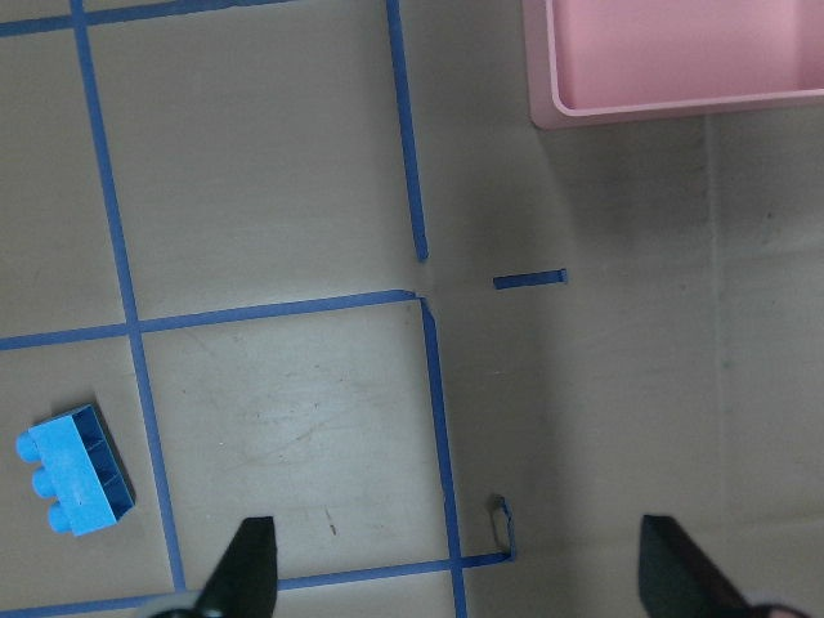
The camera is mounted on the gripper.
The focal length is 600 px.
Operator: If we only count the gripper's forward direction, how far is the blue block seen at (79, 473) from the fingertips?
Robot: approximately 299 millimeters
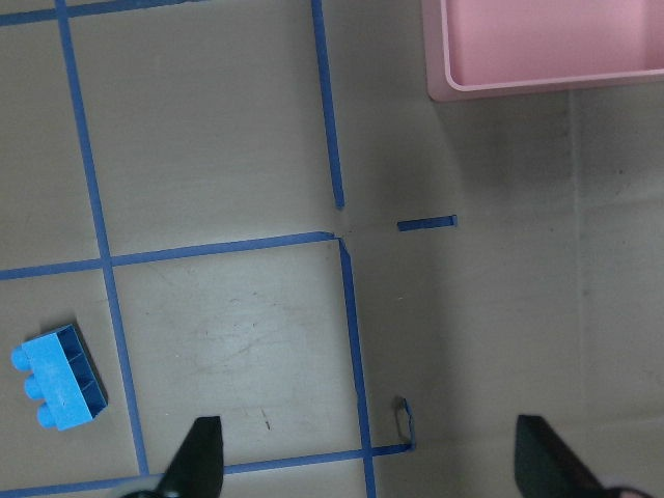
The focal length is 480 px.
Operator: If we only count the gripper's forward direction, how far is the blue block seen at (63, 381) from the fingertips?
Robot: approximately 297 millimeters
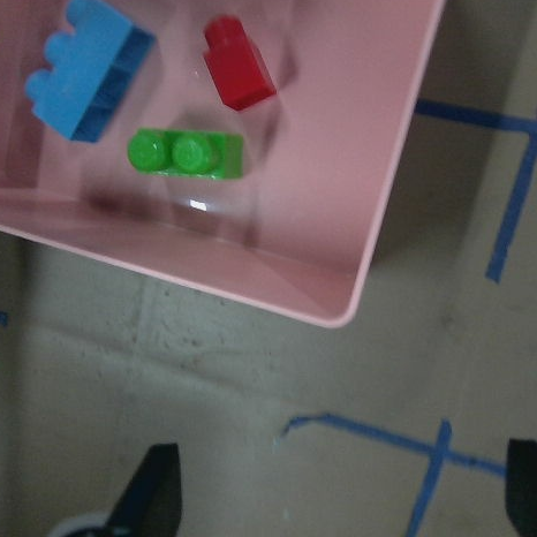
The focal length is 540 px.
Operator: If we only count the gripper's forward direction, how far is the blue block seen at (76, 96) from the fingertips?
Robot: approximately 236 millimeters
